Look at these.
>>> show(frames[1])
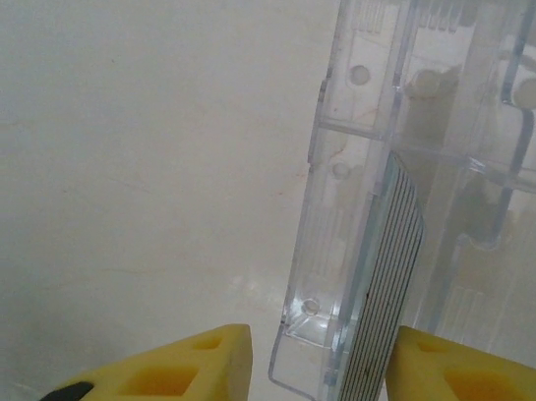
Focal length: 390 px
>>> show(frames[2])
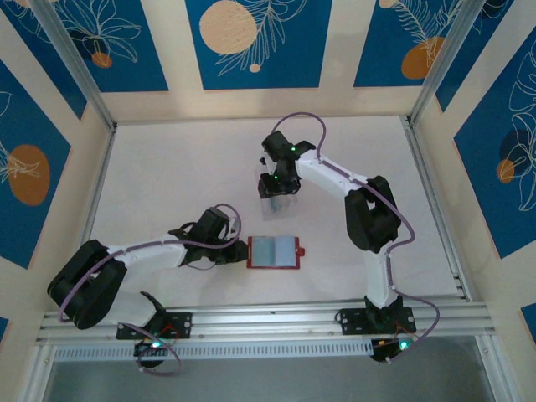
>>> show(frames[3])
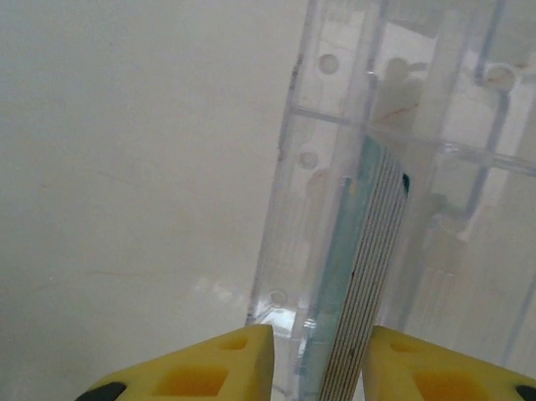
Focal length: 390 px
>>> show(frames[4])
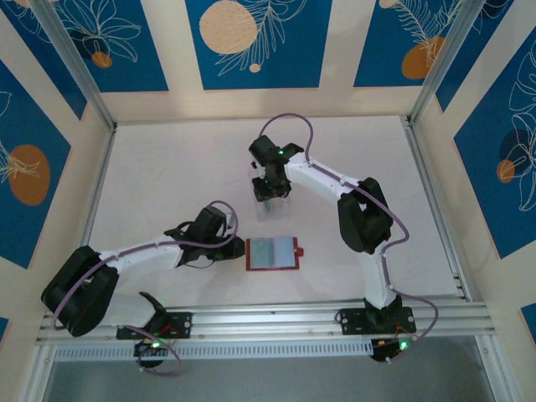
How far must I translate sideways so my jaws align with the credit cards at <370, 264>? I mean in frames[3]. Right 11 millimetres
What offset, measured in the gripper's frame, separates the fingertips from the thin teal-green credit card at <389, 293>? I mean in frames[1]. Right 15 millimetres, up 20 millimetres, back 5 millimetres
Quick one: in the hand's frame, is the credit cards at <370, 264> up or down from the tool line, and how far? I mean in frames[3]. Up 24 millimetres
